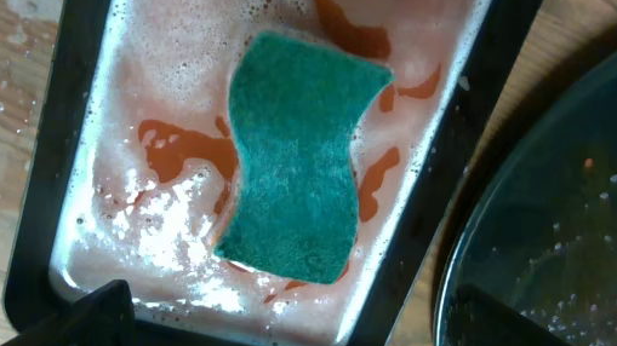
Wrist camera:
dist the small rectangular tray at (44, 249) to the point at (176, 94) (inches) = 4.2
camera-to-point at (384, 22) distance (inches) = 7.8
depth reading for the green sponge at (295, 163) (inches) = 7.2
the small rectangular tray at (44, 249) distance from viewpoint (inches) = 7.8
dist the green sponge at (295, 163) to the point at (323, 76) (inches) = 1.6
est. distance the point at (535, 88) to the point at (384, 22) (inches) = 3.8
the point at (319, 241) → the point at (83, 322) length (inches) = 5.0
